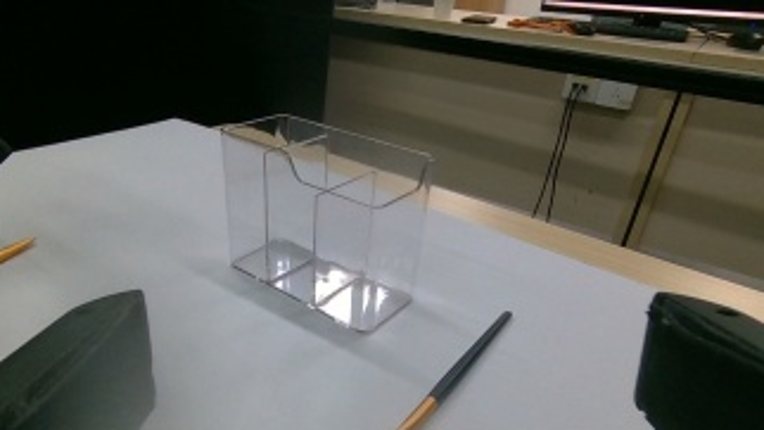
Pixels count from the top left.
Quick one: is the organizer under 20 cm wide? Yes.
